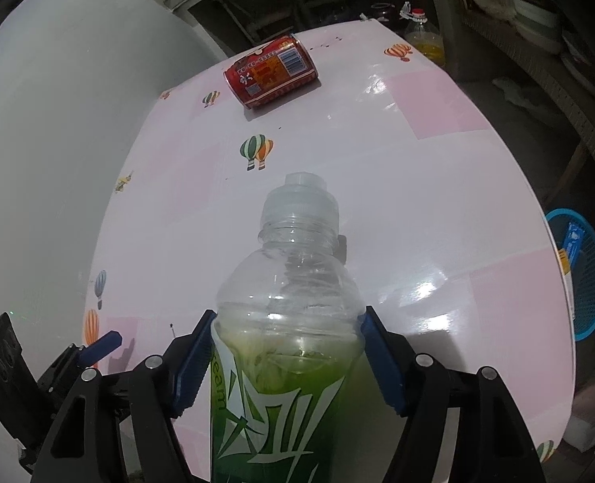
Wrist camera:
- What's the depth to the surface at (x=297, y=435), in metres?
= 0.065
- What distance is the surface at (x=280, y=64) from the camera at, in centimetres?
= 20.1
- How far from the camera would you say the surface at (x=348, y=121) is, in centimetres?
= 19.3
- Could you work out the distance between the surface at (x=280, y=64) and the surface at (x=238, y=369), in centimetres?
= 25.9
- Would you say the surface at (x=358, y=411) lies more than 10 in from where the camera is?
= No
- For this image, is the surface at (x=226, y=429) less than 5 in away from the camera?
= Yes
